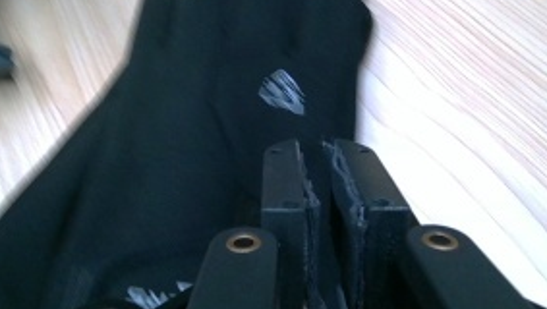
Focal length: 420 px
Input: Camera-to-surface at 153,47 range in inches?
Output: 7.3 in
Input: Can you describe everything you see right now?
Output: A piece of black fabric with some whitish marks is spread on a pale surface with a wood-like grain. My two dark gripper fingers, each with a brass-coloured round fastener, are in front of it. Part of another dark object shows at the left edge.
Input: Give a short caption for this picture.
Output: Robot gripper over black cloth
Input: Say which is more distant from the camera: the point at 190,136 or the surface at 316,26.
Output: The surface at 316,26
Input: Need to know the nearer one: the surface at 76,286 or the surface at 265,132.
Output: The surface at 76,286
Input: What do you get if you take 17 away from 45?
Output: 28
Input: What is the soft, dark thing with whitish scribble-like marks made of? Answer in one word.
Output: Fabric
